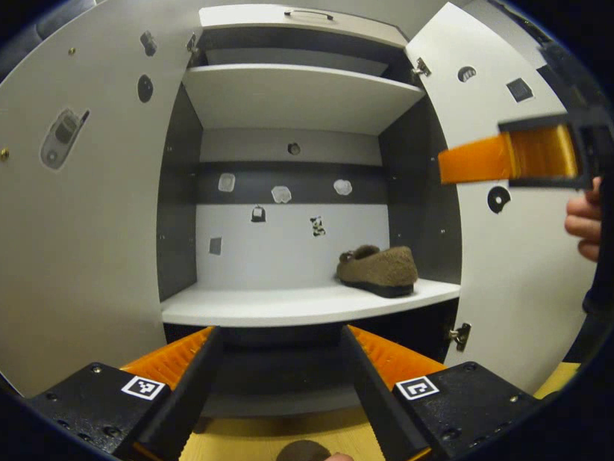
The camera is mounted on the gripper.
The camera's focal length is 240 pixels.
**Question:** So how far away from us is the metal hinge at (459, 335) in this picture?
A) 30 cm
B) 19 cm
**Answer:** A

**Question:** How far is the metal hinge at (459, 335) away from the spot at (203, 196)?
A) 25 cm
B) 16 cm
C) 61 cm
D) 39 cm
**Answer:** C

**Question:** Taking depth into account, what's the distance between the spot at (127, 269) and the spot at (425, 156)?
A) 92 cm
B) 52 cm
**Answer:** B

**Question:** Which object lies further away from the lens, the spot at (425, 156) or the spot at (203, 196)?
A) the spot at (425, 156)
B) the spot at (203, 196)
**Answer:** B

